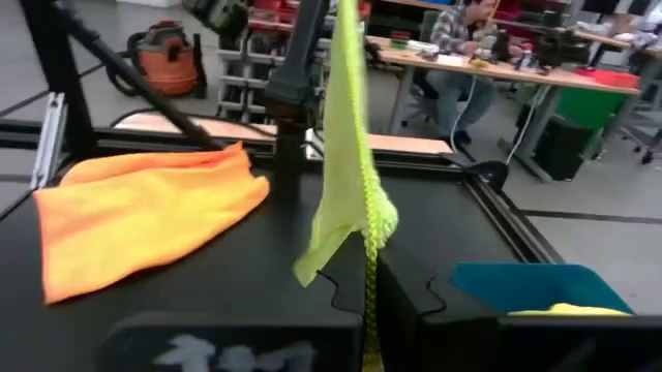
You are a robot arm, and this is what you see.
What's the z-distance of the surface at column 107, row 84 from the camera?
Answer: From the lens, the surface at column 107, row 84 is about 3.00 meters away.
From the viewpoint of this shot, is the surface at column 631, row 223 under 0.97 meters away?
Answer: No
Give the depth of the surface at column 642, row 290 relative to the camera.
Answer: The distance from the camera to the surface at column 642, row 290 is 1.70 meters.
